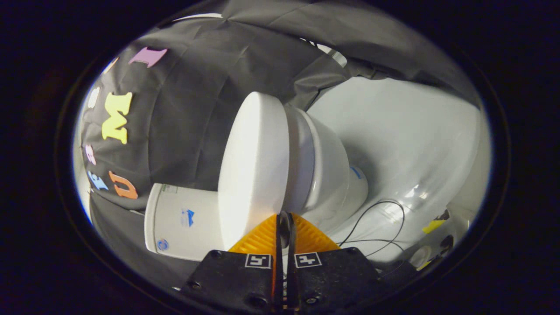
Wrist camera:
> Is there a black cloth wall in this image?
yep
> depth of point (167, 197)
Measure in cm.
38.9
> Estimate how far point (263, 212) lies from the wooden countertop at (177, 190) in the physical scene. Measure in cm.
not found
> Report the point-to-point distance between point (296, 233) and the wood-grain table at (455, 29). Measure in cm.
not visible
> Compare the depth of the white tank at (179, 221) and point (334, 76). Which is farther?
point (334, 76)
